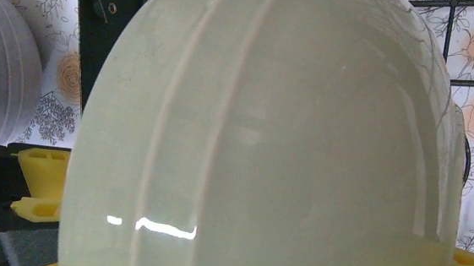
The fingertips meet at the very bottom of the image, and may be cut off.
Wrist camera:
Q: so is the lavender bowl @ (4, 62) left of the tool tip or what
Reply YES or NO.
A: YES
Q: How far apart are the jaw tips and the pale green bowl @ (268, 147)? No need to be exact.
A: About 51 mm.
Q: The lavender bowl @ (4, 62): how far above or below the gripper axis, as the wrist camera sees it? No need to be exact.
A: Move 24 mm up.
